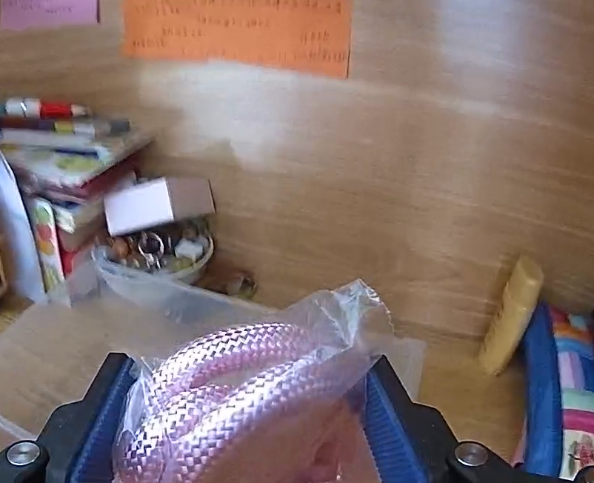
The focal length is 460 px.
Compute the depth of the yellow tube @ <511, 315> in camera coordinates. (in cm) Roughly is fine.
33 centimeters.
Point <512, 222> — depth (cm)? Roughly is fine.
35 centimeters.
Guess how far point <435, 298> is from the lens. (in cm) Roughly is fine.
40 centimeters.
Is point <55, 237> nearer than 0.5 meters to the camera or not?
Yes.
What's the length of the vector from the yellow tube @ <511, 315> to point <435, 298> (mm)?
84 millimeters.
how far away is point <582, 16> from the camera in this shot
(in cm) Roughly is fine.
26 centimeters.
